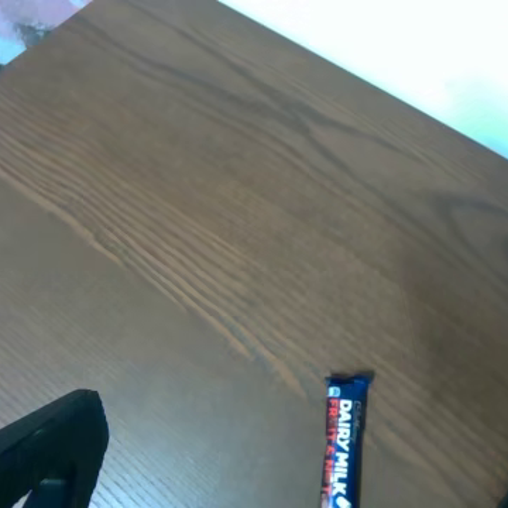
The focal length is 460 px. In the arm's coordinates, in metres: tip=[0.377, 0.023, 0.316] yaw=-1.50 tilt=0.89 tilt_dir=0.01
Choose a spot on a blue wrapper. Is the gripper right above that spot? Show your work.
Blue wrapper: pixel (347, 387)
Where the gripper would land: (279, 452)
Offset right in the picture ≈ 0.058 m
Offset up in the picture ≈ 0.052 m
Picture right, in the arm's axes = (cos(yaw), sin(yaw)) = (cos(-1.50), sin(-1.50)) = (0.071, -0.997)
Picture up, in the arm's axes = (-sin(yaw), cos(yaw)) = (0.997, 0.071)
Move = offset right × picture right + offset up × picture up = 0.058 × (0.071, -0.997) + 0.052 × (0.997, 0.071) = (0.056, -0.054) m
Target = tip + move = (0.377, 0.023) + (0.056, -0.054) = (0.433, -0.031) m
Length of the move = √(0.056² + (-0.054)²) = 0.078 m
Lined up (within 0.02 m)? 0.078 ≥ 0.02, so no
